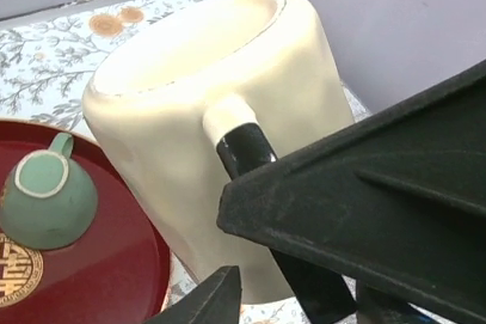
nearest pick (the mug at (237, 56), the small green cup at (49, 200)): The mug
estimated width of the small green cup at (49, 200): 9 cm
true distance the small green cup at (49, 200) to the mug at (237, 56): 35 cm
